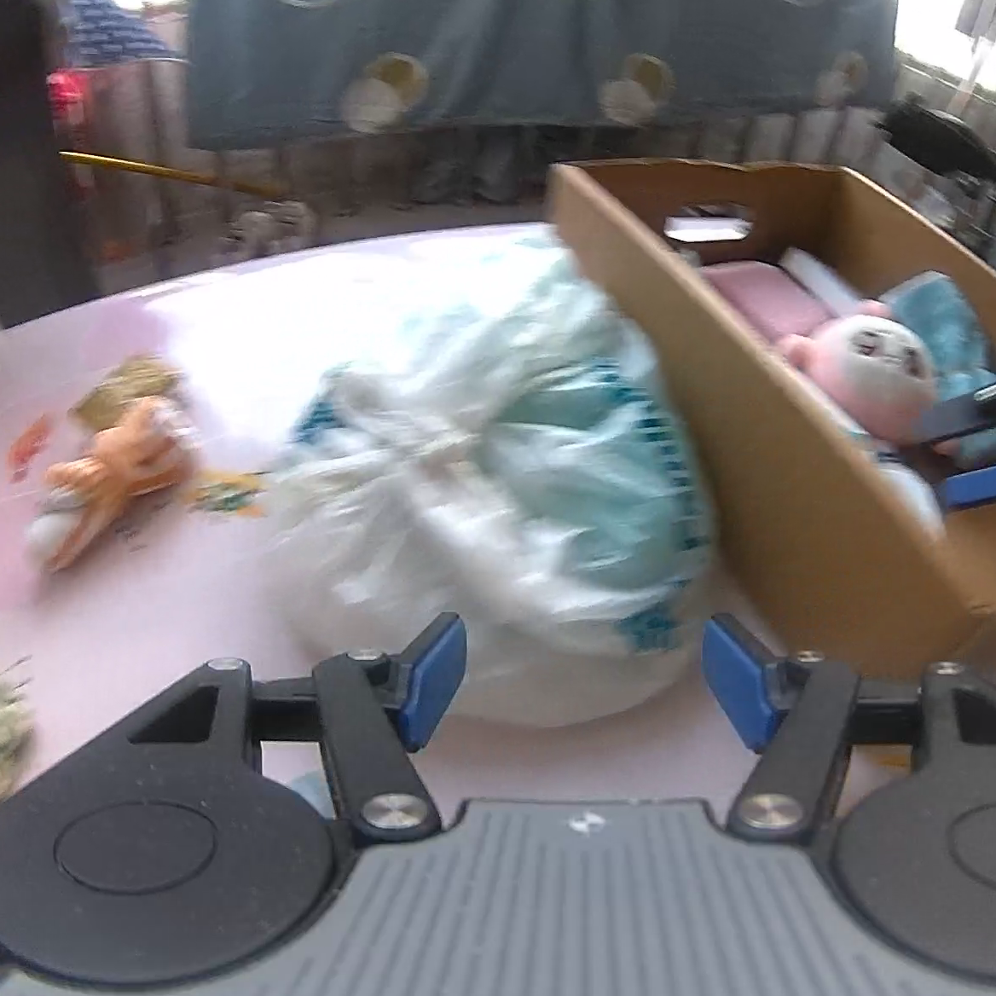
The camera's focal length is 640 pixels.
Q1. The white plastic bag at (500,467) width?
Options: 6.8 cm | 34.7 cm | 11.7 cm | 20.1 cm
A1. 20.1 cm

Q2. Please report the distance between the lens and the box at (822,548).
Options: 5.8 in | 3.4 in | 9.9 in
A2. 9.9 in

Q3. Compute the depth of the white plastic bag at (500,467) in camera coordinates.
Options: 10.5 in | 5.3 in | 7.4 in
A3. 10.5 in

